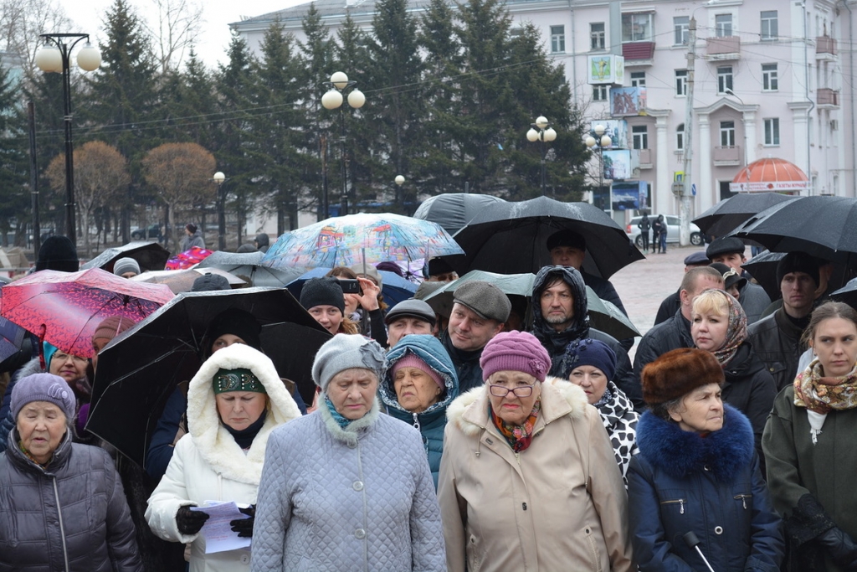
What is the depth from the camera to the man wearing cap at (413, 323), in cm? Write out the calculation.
Edge pixels: (386, 327), (434, 313)
Physical span across the view ≈ 27.8 cm
Span in the image = √((434 - 386)² + (327 - 313)²) = 50 px
Focal length ≈ 1090 px
Depth = focal length × physical span / span in the image = 1090 × 27.8 / 50 = 606.0 cm
